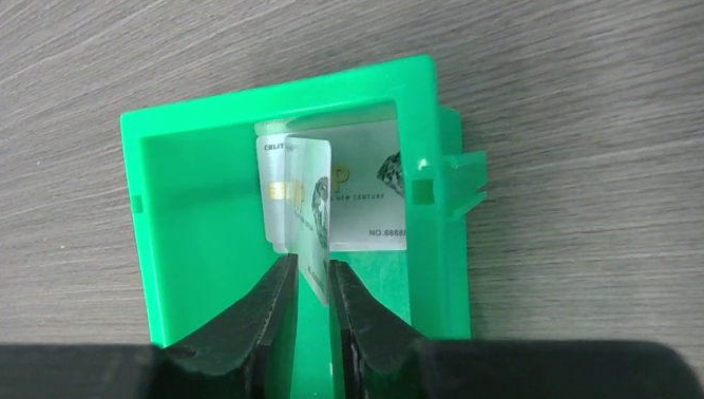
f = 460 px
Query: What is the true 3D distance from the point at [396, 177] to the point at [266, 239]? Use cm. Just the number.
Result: 7.6
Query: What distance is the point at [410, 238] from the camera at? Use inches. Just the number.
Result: 5.0
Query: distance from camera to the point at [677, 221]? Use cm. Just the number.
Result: 16.9
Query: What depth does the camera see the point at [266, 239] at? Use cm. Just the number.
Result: 23.2
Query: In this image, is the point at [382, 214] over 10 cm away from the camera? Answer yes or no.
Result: yes
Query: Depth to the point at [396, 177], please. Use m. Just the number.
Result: 0.200
